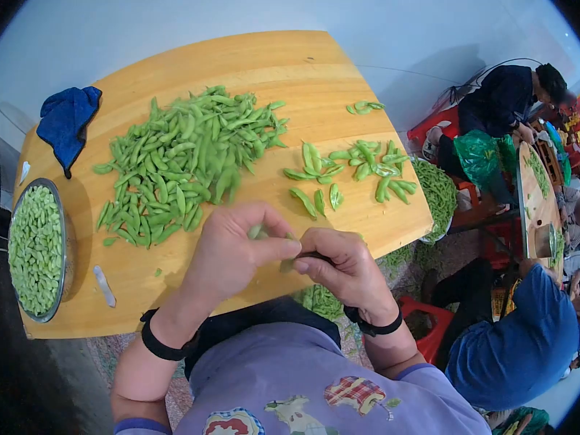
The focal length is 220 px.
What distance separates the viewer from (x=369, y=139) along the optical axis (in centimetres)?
38.9

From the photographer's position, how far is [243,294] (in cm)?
29.6

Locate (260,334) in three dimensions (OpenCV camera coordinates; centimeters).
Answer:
(-5.3, 21.5, 36.8)

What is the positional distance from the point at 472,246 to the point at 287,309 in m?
1.49

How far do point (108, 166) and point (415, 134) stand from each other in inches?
67.80

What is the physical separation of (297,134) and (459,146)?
3.219 ft

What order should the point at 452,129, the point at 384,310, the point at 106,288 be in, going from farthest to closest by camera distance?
the point at 452,129 > the point at 106,288 > the point at 384,310

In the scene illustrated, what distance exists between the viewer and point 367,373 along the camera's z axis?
22.7cm

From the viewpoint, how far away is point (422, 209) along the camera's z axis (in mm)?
376

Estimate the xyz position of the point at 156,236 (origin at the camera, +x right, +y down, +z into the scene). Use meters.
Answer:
(-0.196, 0.028, 0.285)

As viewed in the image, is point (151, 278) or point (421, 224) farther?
point (421, 224)

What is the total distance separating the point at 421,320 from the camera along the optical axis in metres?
0.87

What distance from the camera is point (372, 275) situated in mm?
201

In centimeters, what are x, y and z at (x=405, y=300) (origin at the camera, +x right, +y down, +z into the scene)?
(64.0, 45.8, 105.3)

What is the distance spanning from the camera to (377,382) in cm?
20.4

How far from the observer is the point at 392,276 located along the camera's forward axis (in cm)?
113.0

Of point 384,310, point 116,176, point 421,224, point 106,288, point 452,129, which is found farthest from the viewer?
point 452,129

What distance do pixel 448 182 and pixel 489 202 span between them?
444 millimetres

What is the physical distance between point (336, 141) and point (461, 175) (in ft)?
5.04

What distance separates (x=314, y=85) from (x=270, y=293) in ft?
1.31

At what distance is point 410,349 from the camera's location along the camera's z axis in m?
0.27

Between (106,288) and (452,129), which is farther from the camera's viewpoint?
(452,129)
